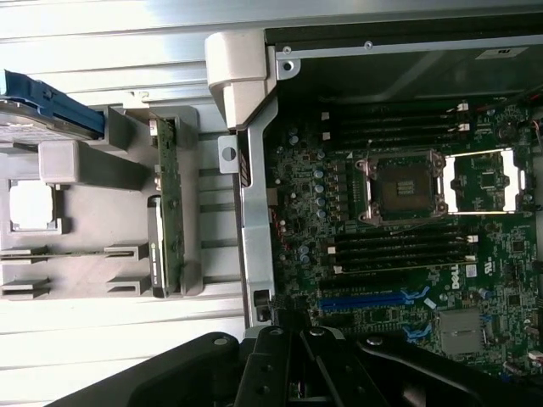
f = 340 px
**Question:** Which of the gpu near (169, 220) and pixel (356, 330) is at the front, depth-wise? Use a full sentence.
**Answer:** Of the gpu near (169, 220) and pixel (356, 330), the one in front from the camera's view is the gpu near (169, 220).

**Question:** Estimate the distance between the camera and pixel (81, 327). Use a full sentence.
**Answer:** The range from the camera to pixel (81, 327) is 37.2 centimeters.

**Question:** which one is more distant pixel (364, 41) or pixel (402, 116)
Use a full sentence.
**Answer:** Looking at pixel (364, 41) and pixel (402, 116), the one further back is pixel (402, 116).

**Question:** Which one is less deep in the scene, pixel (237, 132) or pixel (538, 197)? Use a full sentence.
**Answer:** For pixel (237, 132) versus pixel (538, 197), closer to the camera is pixel (237, 132).

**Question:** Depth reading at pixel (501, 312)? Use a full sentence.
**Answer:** The distance between the camera and pixel (501, 312) comes out to 36.0 centimeters.

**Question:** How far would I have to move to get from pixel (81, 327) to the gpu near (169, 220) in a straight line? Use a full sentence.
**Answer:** The estimated distance from the gpu near (169, 220) to pixel (81, 327) is 18.7 centimeters.

